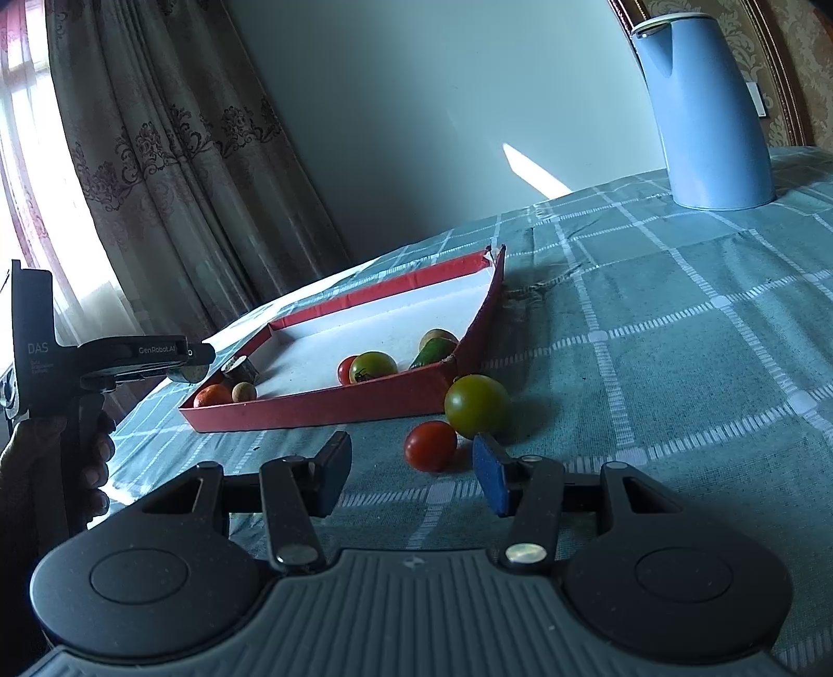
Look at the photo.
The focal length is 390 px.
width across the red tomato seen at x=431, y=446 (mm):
27
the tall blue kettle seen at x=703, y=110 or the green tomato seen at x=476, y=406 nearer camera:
green tomato
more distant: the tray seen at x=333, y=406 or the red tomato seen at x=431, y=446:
tray
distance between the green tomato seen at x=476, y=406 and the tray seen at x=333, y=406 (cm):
11
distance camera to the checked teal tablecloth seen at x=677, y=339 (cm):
19
